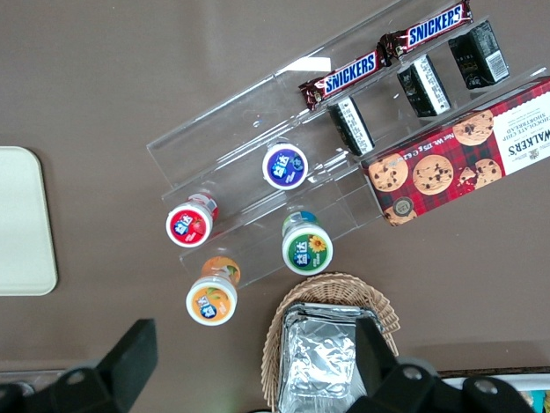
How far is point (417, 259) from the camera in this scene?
2.014ft

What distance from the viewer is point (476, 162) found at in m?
0.383

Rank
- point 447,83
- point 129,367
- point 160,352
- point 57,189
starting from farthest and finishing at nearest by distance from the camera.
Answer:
point 160,352, point 57,189, point 447,83, point 129,367

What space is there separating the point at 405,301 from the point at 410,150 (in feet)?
1.160

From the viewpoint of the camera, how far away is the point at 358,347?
0.437 feet

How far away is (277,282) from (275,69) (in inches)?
14.16

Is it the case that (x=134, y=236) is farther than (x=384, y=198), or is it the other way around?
(x=134, y=236)

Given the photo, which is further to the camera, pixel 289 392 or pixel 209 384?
pixel 209 384

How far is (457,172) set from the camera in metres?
0.385

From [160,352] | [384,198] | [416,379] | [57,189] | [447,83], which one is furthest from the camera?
[160,352]

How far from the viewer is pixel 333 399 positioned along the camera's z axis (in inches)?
23.08

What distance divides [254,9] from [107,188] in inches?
14.55

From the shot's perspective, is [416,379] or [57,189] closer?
[416,379]

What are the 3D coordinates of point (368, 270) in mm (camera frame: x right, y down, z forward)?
(166, 114, 618)

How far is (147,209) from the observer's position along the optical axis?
59.5 cm

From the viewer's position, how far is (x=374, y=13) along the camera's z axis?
0.525 m

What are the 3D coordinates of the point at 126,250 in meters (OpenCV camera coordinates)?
(-0.257, 0.076, 0.613)

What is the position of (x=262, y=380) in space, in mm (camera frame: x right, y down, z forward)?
(-22, 315, 640)

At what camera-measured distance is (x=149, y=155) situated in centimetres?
57.4

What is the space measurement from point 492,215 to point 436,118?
291 mm

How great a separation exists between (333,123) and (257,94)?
0.425 feet

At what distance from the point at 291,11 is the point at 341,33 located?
84 millimetres

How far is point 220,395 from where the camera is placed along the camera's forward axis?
67.3 centimetres
